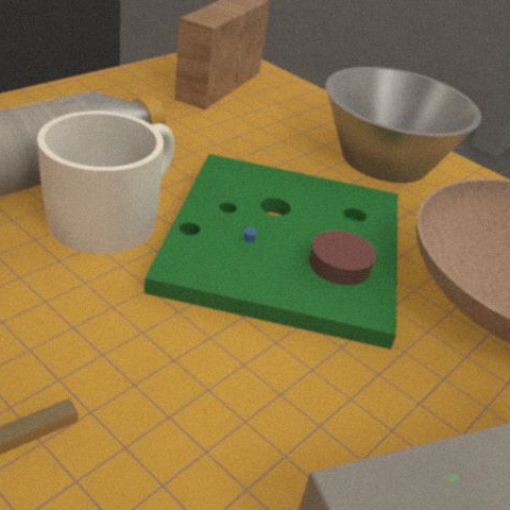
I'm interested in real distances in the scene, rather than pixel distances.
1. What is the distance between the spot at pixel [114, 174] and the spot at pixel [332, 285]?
around 15 cm
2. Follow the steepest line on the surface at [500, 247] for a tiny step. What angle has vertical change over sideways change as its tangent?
around 35 degrees
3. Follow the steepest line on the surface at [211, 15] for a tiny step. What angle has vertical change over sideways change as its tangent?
around 0 degrees
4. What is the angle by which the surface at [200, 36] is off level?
around 90 degrees
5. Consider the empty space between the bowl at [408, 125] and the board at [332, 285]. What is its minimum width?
around 3 cm
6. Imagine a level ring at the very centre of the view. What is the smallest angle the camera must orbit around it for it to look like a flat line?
around 37 degrees
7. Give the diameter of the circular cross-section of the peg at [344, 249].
around 4 cm
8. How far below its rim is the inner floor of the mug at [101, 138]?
around 6 cm
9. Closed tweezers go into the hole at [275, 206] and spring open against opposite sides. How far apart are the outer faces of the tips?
around 2 cm
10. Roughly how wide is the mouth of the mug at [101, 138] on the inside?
around 7 cm
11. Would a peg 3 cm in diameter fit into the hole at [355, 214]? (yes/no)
no
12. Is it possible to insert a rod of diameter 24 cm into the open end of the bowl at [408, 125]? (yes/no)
no
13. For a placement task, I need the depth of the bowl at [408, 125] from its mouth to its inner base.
around 5 cm
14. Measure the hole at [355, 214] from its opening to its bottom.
around 1 cm
